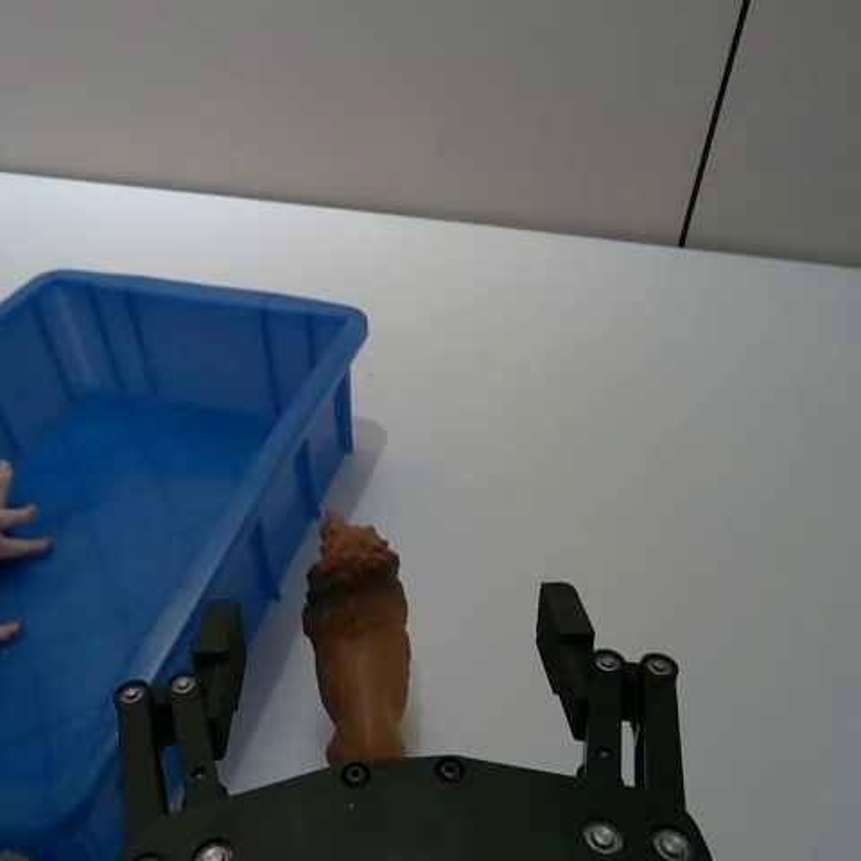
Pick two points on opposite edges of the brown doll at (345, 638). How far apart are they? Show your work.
Actual size ≈ 3.1 cm
Opposite edges: (311, 640), (408, 635)
Size in the image = √((408 − 311)² + (640 − 635)²) = 97 px
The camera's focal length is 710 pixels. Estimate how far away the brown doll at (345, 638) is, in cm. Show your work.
Depth = focal length × actual size ÷ size in the image = 710 × 3.1 ÷ 97 = 22.7 cm
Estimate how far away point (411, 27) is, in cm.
49.1
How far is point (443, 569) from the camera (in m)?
0.309
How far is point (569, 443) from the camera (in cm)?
36.9
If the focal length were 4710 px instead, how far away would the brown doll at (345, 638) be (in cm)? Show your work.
Depth = focal length × actual size ÷ size in the image = 4710 × 3.1 ÷ 97 = 150.5 cm
